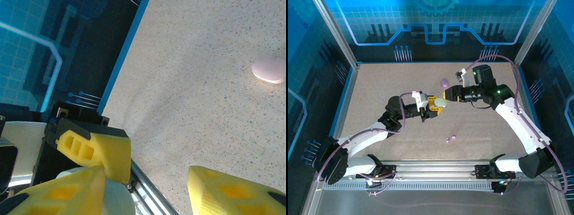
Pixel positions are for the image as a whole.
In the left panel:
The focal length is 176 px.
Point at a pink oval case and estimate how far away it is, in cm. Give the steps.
Pixel: (270, 69)
Endpoints: (268, 55), (268, 82)
Apparent span = 82 − 55 = 27 px
Real span ≈ 5.0 cm
Depth = focal length × real span ÷ apparent span = 176 × 5.0 ÷ 27 = 32.6 cm
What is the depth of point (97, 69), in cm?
75.0
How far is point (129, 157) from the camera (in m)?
0.129
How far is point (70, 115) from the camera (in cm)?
16.9
